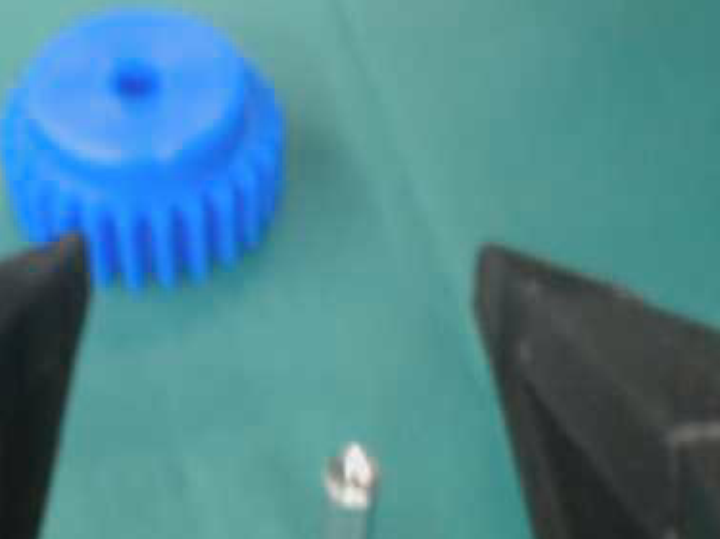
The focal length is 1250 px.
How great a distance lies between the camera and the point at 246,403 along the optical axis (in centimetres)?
32.4

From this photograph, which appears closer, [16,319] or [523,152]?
[16,319]

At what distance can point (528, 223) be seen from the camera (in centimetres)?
36.8

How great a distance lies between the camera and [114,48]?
34.4cm

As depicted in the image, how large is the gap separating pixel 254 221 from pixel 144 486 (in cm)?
8.2

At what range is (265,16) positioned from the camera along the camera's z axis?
420mm

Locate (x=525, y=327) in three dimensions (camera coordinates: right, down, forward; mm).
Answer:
(19, 6, 142)

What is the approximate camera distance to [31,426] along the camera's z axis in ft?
0.43

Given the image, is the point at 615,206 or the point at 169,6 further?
the point at 169,6

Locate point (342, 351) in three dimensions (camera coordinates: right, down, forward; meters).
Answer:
(-0.005, 0.022, 0.336)

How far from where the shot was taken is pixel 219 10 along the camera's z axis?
420 mm

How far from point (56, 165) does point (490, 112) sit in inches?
5.55

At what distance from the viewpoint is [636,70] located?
412mm

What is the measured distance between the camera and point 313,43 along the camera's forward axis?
41.3 centimetres

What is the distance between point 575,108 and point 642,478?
297 millimetres

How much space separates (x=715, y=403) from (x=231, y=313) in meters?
0.25

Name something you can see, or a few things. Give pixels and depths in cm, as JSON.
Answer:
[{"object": "shaft", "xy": [346, 516], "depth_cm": 26.7}, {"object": "gear", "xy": [141, 144], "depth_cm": 32.1}]

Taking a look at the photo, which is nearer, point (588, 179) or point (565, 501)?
point (565, 501)
